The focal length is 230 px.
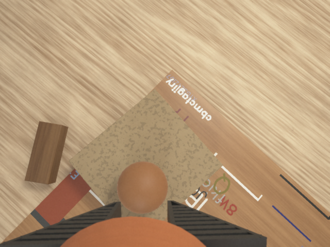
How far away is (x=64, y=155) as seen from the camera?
305mm

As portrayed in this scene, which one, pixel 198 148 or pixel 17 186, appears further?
pixel 17 186

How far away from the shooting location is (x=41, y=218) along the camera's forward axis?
29.2 cm

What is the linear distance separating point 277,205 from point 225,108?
145mm

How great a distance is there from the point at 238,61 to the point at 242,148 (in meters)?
0.124

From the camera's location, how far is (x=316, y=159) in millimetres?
315

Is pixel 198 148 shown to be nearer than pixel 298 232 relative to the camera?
Yes

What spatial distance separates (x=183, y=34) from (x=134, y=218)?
12.03 inches

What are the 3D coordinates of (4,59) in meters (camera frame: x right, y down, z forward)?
(-0.222, -0.089, 0.320)

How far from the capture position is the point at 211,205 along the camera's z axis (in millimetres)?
301

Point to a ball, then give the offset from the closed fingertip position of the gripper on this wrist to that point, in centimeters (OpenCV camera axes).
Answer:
(142,187), offset (-0.8, 0.3, 7.1)

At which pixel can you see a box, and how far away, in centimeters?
[149, 143], 27.6 centimeters

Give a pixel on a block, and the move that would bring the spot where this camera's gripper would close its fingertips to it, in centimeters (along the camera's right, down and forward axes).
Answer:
[46,153], offset (-13.1, -2.0, 13.6)

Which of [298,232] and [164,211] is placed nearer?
[164,211]

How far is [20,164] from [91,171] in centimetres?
10.7

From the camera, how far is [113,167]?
0.270 m

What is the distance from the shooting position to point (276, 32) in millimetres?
339

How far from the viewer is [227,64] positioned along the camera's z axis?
33.0 cm

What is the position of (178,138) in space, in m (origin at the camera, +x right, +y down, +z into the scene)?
(0.016, 0.018, 0.277)

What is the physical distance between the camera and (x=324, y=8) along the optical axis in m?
0.347
